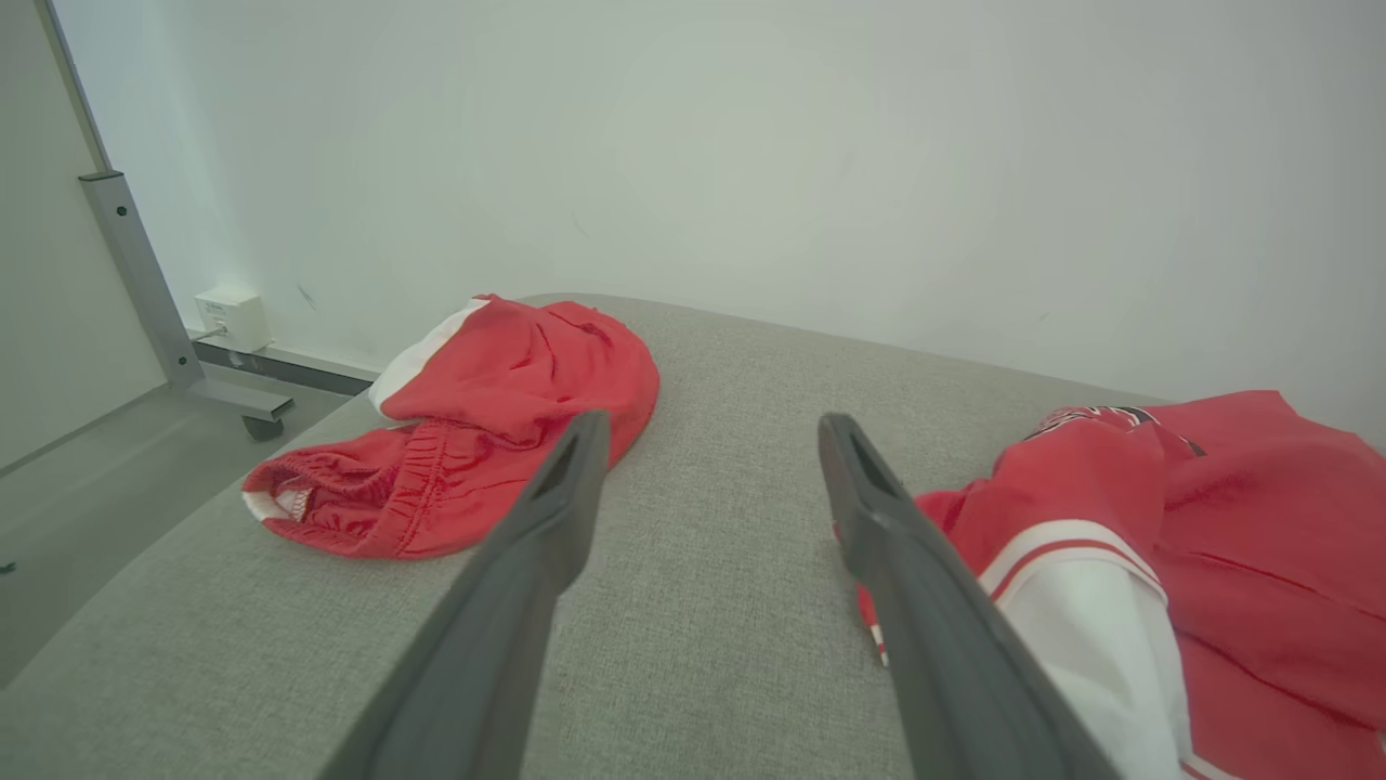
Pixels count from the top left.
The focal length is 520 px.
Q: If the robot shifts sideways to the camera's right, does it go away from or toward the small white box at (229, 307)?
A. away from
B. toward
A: A. away from
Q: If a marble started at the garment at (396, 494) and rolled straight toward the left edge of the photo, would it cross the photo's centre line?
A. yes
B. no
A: B. no
